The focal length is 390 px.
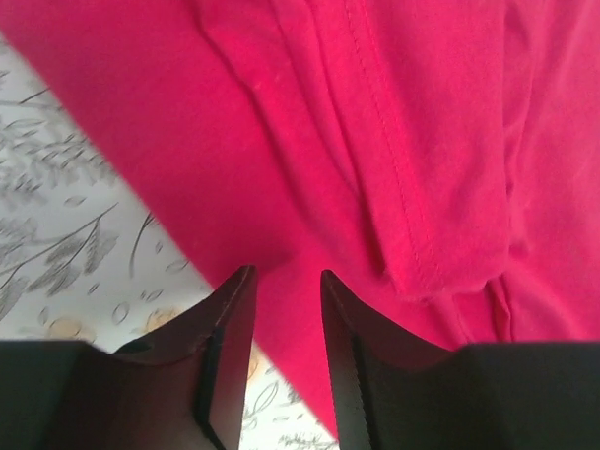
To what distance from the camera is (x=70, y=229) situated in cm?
13.5

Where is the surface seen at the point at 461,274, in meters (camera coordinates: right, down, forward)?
(0.065, 0.020, 0.156)

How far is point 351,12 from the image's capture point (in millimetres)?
127

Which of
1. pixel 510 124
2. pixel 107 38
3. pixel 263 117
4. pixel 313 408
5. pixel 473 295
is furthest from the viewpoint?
pixel 313 408

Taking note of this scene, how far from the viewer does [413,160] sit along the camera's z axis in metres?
0.147

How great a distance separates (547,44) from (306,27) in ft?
0.353

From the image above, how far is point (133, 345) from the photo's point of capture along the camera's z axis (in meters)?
0.075

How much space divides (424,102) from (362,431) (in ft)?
0.379

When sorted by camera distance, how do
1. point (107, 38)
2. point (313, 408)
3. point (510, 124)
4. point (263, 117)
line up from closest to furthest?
point (107, 38)
point (263, 117)
point (510, 124)
point (313, 408)

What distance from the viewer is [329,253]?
161 mm

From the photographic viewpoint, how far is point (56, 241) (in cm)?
13.5

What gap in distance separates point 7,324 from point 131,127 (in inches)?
3.50

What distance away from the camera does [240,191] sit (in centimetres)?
14.8

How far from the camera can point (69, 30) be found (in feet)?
0.370

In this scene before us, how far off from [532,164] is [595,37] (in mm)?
57

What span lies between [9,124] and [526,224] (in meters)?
0.214

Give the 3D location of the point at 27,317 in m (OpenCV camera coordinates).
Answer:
(-0.103, 0.035, 0.142)

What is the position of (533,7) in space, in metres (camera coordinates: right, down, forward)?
(0.089, -0.083, 0.149)

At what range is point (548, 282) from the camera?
0.657 feet

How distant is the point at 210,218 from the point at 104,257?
4.2cm

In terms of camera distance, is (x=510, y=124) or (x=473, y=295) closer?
(x=510, y=124)

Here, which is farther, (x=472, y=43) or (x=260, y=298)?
(x=260, y=298)
